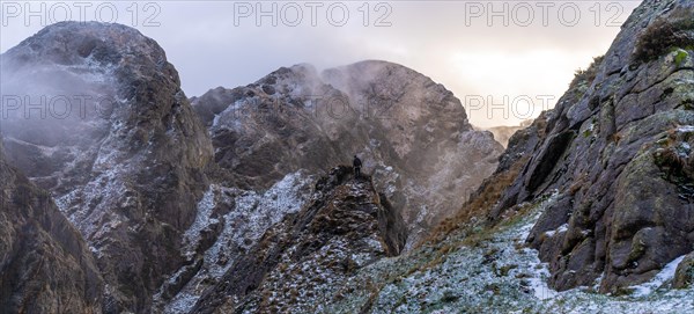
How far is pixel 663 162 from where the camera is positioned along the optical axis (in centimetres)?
1538

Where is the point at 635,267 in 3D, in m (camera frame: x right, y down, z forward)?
(5.80, 2.21, 13.98)

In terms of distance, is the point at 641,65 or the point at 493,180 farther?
the point at 493,180

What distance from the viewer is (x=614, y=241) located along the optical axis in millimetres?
14758

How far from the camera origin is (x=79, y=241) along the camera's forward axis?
59.5m

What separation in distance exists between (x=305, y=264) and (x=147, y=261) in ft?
141

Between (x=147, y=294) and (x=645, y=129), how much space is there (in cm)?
6185

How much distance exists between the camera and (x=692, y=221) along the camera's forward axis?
14023mm

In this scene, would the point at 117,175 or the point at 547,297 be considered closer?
the point at 547,297

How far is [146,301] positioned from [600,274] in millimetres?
61376

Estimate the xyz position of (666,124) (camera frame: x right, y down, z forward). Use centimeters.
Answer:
(789, -80, 1716)

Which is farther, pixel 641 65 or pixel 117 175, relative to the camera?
pixel 117 175

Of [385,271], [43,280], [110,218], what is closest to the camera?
[385,271]

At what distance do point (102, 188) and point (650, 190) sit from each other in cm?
6936

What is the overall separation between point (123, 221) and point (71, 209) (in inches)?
213

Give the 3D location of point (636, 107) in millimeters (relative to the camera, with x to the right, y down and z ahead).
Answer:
(8163, -1401, 19594)

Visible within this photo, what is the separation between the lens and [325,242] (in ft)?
128

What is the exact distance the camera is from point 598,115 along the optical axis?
22844 mm

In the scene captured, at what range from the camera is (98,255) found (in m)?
68.6

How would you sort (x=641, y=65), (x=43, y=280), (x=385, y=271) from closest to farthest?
(x=641, y=65) → (x=385, y=271) → (x=43, y=280)

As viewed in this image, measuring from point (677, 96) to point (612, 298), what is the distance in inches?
284

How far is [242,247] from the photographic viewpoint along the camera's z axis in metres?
78.7

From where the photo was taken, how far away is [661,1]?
26.0 metres
